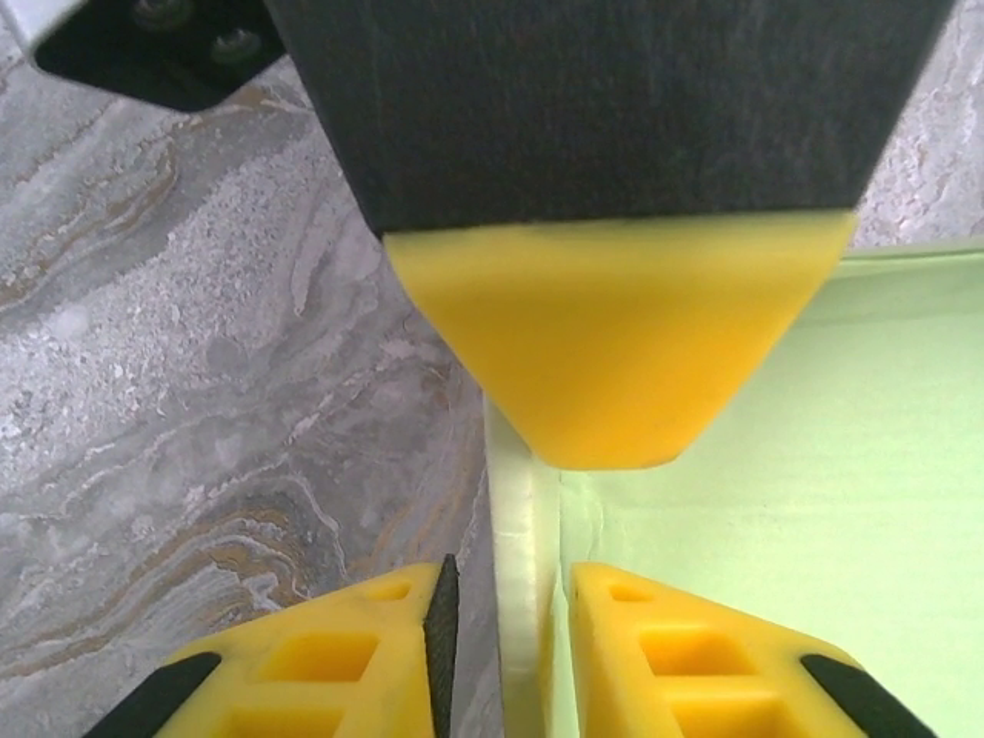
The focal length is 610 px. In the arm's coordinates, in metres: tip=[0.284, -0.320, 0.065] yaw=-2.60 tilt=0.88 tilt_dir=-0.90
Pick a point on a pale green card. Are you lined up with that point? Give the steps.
Pale green card: at (821, 511)
Going straight down, the gripper lands at: (508, 596)
Gap right in the image ≈ 0.060 m
Gap up in the image ≈ 0.018 m
Image right, in the arm's axes = (cos(yaw), sin(yaw)) = (cos(-2.60), sin(-2.60)) = (-0.857, -0.516)
Image up, in the arm's axes = (-sin(yaw), cos(yaw)) = (0.516, -0.857)
Move = gap right * image right + gap up * image up = 0.060 * (-0.857, -0.516) + 0.018 * (0.516, -0.857) = (-0.042, -0.046) m
Target = tip + move = (0.284, -0.320) + (-0.042, -0.046) = (0.242, -0.366) m
Distance to move = sqrt((-0.042)^2 + (-0.046)^2) = 0.062 m
Lined up (within 0.02 m)? 0.062 >= 0.02, so no
